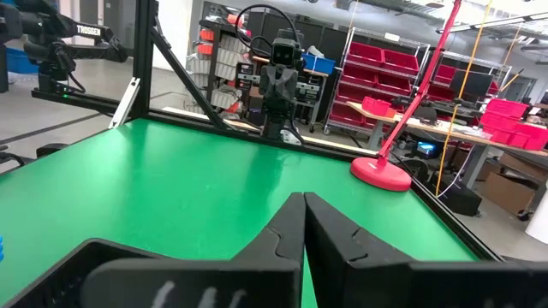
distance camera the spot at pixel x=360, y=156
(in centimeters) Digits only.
81.1

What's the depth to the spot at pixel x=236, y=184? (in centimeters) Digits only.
50.5

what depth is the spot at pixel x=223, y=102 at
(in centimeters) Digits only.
285.7

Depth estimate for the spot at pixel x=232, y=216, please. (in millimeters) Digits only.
407

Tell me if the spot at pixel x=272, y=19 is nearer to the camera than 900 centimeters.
yes

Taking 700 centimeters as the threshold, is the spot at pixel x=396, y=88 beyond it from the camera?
no

